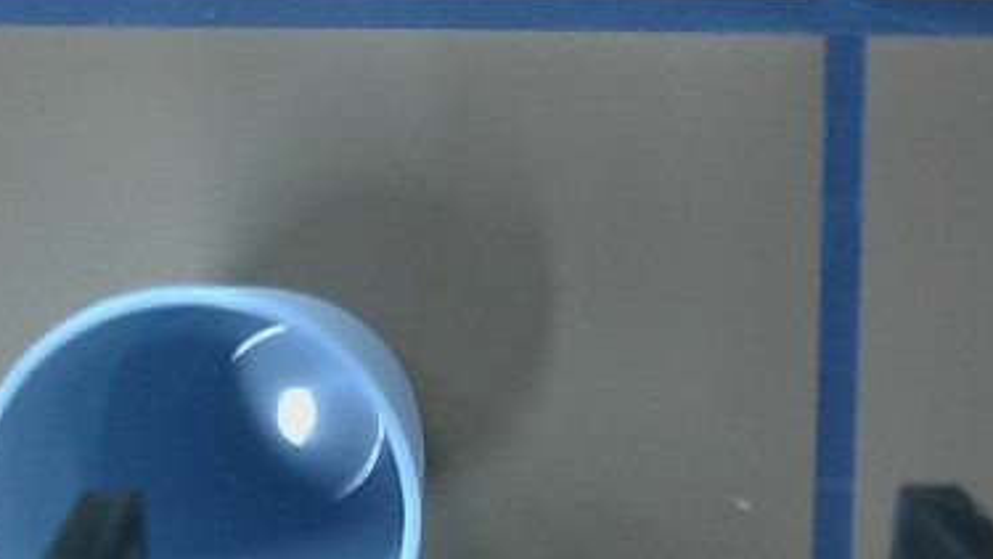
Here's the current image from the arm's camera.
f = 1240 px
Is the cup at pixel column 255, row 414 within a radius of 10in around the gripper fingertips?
Yes.
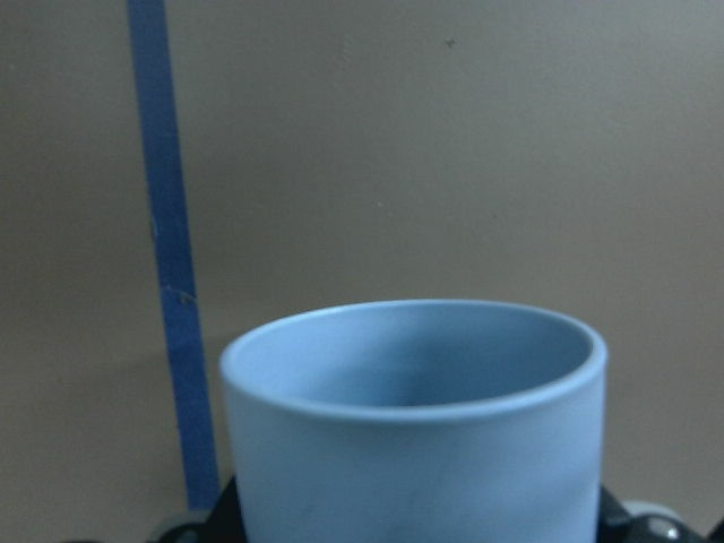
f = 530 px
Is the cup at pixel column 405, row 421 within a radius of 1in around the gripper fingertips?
No.
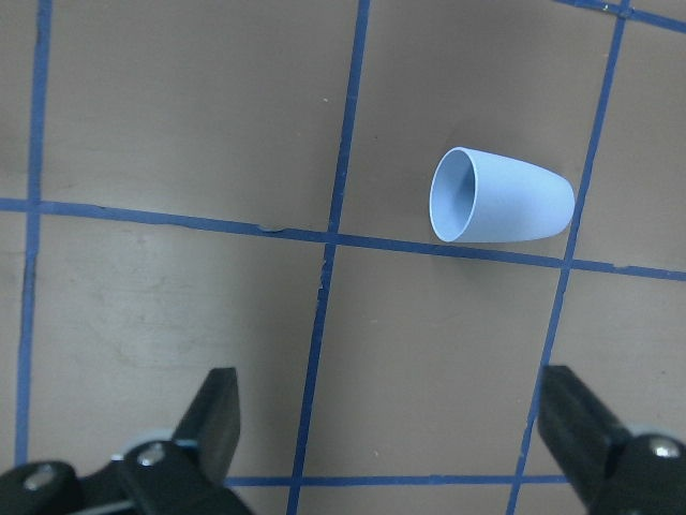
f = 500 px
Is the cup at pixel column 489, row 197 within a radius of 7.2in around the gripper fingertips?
No.
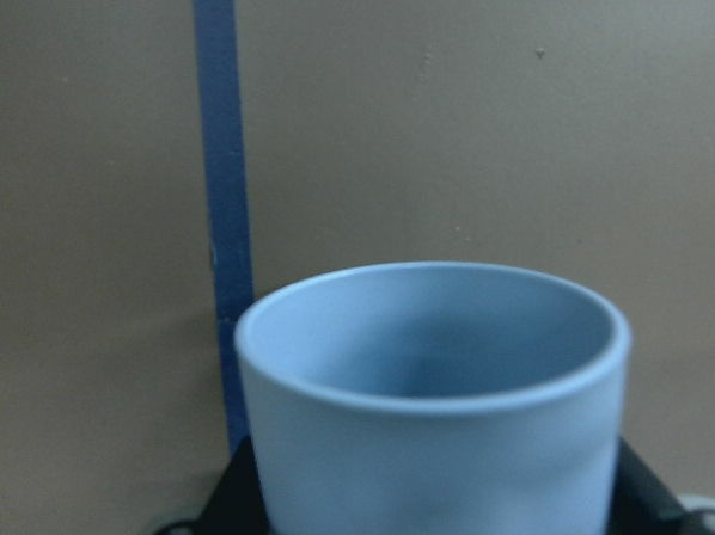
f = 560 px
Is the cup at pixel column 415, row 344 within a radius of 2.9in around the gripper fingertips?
Yes.
